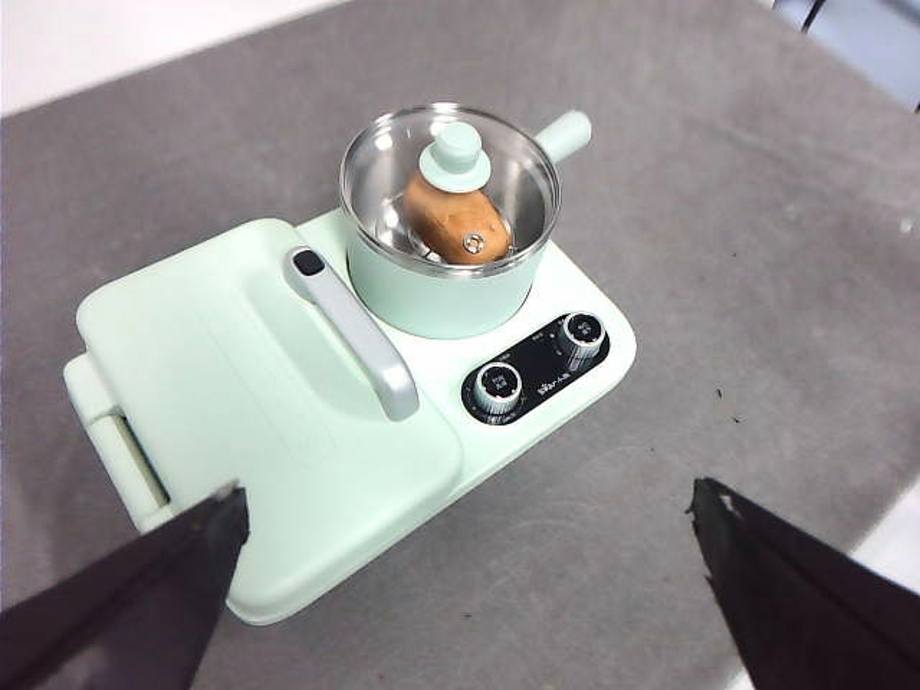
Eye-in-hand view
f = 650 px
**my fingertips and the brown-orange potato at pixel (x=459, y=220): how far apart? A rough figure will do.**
approximately 35 cm

